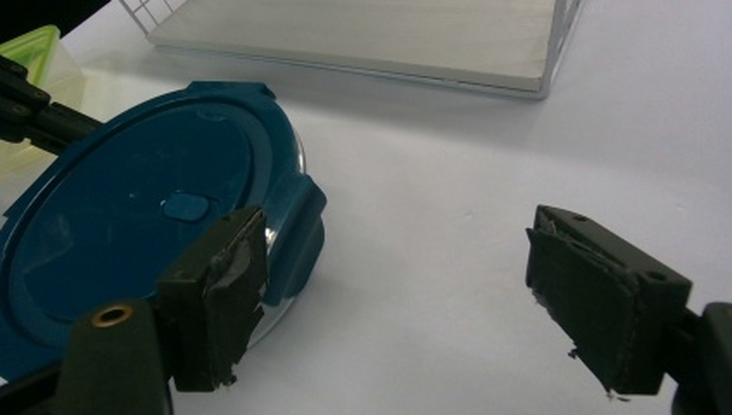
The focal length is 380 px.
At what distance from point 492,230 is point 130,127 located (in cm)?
19.5

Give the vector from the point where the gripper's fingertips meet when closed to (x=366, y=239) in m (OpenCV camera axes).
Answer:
(-0.008, 0.011, 0.091)

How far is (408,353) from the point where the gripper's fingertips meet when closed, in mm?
80

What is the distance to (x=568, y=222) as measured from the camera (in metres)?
0.085

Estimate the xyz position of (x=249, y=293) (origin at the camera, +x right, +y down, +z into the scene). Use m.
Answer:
(-0.025, 0.018, 0.080)

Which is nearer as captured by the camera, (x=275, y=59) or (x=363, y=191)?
(x=363, y=191)

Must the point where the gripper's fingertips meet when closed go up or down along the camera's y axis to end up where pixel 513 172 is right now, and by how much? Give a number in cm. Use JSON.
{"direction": "up", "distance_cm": 2.6}

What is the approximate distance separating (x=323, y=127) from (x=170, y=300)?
21.2cm

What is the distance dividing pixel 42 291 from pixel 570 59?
304 mm

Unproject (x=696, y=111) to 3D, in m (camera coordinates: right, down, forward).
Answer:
(0.176, -0.051, 0.198)

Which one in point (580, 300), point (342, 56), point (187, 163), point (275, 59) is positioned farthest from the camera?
point (275, 59)

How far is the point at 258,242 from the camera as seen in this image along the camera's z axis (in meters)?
0.087

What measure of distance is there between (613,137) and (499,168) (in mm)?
62

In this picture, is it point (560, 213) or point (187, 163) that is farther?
point (187, 163)

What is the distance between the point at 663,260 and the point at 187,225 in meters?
0.199

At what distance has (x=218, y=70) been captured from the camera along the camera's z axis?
33.9 centimetres

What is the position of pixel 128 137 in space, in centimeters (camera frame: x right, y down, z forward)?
(-12.2, -3.6, 19.2)

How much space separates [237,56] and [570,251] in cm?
33.7

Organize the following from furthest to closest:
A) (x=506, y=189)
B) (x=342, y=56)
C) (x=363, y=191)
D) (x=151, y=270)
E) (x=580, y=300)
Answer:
(x=342, y=56)
(x=363, y=191)
(x=506, y=189)
(x=151, y=270)
(x=580, y=300)

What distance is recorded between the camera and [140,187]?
0.169 metres

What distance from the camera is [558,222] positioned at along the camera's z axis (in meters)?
0.088

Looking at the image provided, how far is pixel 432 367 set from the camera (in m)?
0.160

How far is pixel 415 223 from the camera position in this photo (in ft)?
0.663

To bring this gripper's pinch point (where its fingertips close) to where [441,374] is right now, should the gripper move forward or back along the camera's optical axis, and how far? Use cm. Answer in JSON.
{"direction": "forward", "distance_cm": 4.6}

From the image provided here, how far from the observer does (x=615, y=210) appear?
0.586 ft

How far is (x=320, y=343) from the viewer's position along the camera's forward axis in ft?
0.585

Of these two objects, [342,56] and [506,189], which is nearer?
[506,189]
